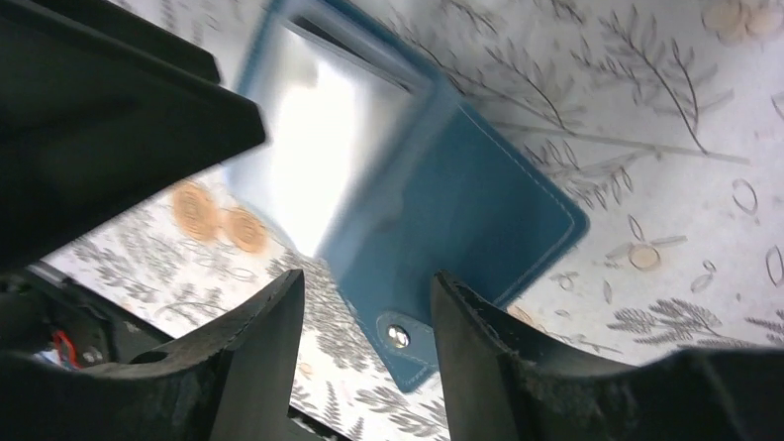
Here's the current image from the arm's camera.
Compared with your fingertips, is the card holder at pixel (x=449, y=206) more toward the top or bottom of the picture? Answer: Top
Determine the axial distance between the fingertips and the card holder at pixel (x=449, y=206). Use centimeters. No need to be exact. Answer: Approximately 2cm
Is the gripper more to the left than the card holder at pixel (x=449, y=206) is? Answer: Yep
